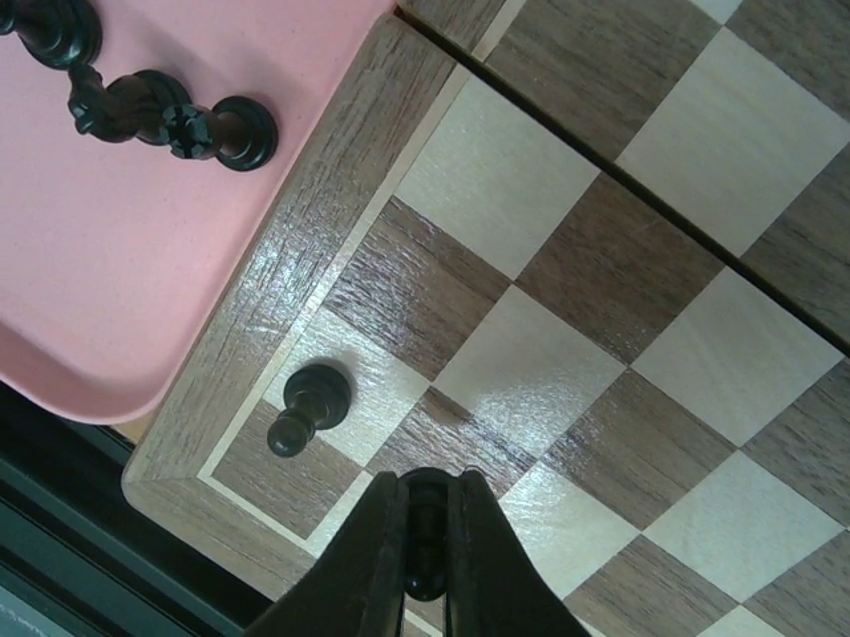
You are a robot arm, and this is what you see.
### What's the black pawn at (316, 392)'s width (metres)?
0.013 m

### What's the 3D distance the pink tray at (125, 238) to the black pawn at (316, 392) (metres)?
0.076 m

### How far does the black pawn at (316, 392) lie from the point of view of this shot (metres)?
0.116 m

